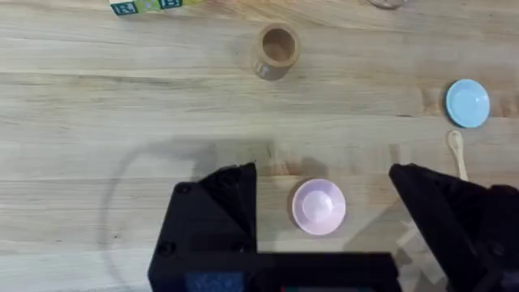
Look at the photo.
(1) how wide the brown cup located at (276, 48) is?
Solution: I'd estimate 6.0 centimeters.
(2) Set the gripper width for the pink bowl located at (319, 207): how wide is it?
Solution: Roughly 7.8 centimeters.
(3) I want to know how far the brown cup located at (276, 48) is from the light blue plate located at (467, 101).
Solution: About 32.7 centimeters.
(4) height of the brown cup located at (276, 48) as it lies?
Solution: Its top is 6.0 centimeters up.
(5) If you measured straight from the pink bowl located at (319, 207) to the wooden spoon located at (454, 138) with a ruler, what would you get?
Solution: Around 25.5 centimeters, point to point.
